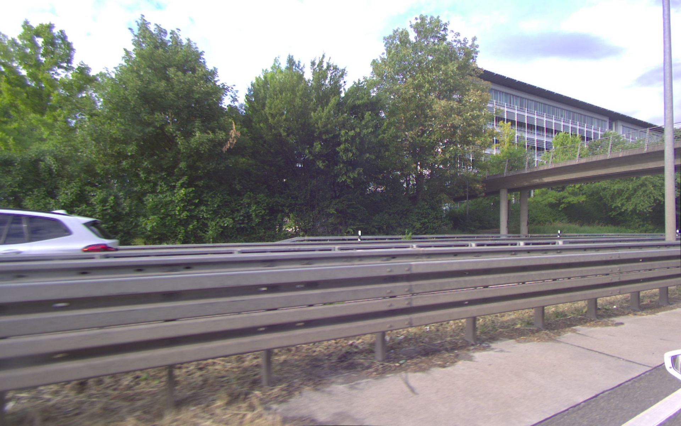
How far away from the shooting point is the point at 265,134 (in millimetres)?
17816

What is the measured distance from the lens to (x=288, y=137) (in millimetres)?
17779

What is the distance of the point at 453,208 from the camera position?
1611 inches

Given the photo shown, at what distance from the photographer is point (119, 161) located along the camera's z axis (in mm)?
15940

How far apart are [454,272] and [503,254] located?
1.00m

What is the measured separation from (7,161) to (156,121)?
21.6ft

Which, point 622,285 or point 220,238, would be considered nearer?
point 622,285

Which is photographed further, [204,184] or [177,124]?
[204,184]

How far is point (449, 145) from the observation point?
71.8 feet

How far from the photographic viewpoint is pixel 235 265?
2.94 m

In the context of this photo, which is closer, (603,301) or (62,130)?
(603,301)

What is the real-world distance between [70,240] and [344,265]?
475 centimetres

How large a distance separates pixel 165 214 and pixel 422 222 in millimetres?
16504

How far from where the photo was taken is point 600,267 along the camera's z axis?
5211 millimetres

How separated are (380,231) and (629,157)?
50.2 ft

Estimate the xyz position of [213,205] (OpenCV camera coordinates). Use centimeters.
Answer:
(-671, -52, 1808)

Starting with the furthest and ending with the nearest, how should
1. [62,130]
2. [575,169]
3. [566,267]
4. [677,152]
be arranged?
[575,169] > [677,152] > [62,130] > [566,267]

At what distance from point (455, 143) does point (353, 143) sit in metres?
11.3

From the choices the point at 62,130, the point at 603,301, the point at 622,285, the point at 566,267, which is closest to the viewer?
the point at 566,267

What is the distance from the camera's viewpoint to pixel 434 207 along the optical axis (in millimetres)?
25348

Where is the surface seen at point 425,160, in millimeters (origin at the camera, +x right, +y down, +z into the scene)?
(5444, -3453, 22984)

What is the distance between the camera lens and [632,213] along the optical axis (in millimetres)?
39785

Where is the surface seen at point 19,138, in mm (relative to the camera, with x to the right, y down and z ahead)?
(-15955, -3627, 17233)
